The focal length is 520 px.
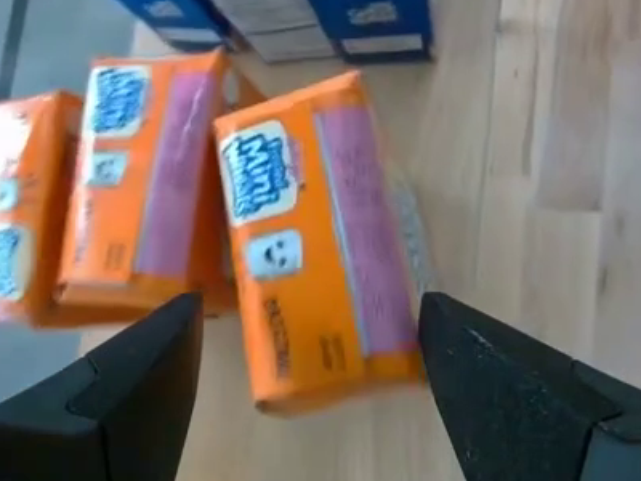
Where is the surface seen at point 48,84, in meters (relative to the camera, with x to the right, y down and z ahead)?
(-0.884, -0.508, 1.591)

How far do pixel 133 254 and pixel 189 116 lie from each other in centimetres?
3.8

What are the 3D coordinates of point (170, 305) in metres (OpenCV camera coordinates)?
(-0.028, 0.012, 0.095)

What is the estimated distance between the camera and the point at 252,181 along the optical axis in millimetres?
121

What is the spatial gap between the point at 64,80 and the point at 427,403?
170.2cm

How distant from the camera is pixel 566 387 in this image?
70mm

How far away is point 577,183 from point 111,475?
0.361 metres

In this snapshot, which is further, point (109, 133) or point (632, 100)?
point (632, 100)

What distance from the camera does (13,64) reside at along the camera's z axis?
1.645 metres

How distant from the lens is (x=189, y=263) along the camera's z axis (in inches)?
5.08

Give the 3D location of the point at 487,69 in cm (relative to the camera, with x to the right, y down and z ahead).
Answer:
(7.3, -7.6, 23.5)

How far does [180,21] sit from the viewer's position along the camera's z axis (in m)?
0.235

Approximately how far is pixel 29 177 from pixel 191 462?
6.50 inches

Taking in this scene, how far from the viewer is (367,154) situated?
11.8cm

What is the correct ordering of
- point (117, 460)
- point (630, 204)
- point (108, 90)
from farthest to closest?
point (630, 204) > point (108, 90) > point (117, 460)

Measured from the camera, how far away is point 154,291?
0.418 feet

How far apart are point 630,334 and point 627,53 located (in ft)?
0.600

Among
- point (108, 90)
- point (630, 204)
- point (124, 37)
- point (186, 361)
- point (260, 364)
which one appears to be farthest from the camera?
point (124, 37)

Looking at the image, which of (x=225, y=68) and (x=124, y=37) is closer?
(x=225, y=68)

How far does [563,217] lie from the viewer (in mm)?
358

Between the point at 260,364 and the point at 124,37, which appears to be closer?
the point at 260,364

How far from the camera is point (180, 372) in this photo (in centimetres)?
8.6

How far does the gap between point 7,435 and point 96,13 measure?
6.017ft
